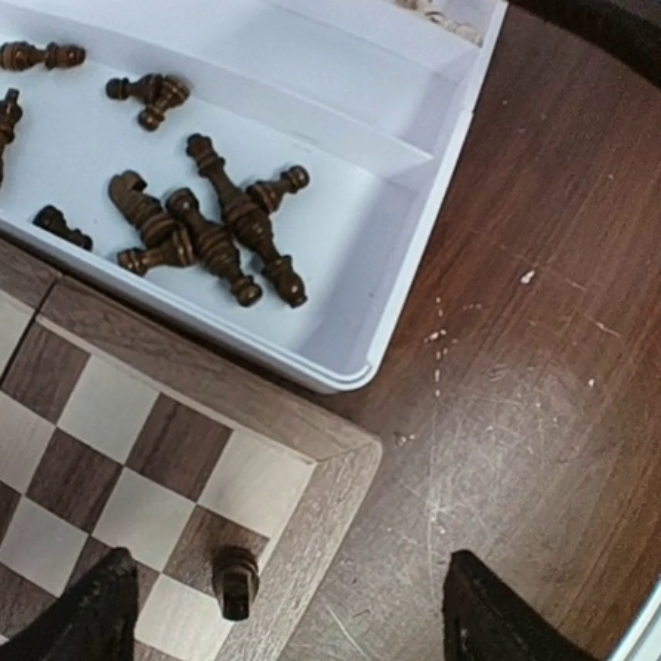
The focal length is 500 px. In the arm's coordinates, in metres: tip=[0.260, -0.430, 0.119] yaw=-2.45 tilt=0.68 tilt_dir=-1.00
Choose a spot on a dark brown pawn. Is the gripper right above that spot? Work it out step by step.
Dark brown pawn: pixel (216, 250)
Going straight down, the gripper lands at: (271, 520)
Offset right in the picture ≈ -0.023 m
Offset up in the picture ≈ 0.104 m
Picture right, in the arm's axes = (cos(yaw), sin(yaw)) = (cos(-2.45), sin(-2.45)) = (-0.770, -0.638)
Picture up, in the arm's axes = (-sin(yaw), cos(yaw)) = (0.638, -0.770)
Move = offset right × picture right + offset up × picture up = -0.023 × (-0.770, -0.638) + 0.104 × (0.638, -0.770) = (0.084, -0.065) m
New position = tip + move = (0.260, -0.430) + (0.084, -0.065) = (0.344, -0.495) m
Distance to move = √(0.084² + (-0.065)²) = 0.106 m
Lined up (within 0.02 m)? 0.106 ≥ 0.02, so no
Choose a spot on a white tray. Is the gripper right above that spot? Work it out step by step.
White tray: pixel (311, 73)
Going straight down, the gripper lands at: (271, 520)
Offset right in the picture ≈ 0.019 m
Offset up in the picture ≈ 0.211 m
Picture right, in the arm's axes = (cos(yaw), sin(yaw)) = (cos(-2.45), sin(-2.45)) = (-0.770, -0.638)
Picture up, in the arm's axes = (-sin(yaw), cos(yaw)) = (0.638, -0.770)
Move = offset right × picture right + offset up × picture up = 0.019 × (-0.770, -0.638) + 0.211 × (0.638, -0.770) = (0.120, -0.175) m
New position = tip + move = (0.260, -0.430) + (0.120, -0.175) = (0.380, -0.605) m
Distance to move = √(0.120² + (-0.175)²) = 0.212 m
Lined up (within 0.02 m)? 0.212 ≥ 0.02, so no
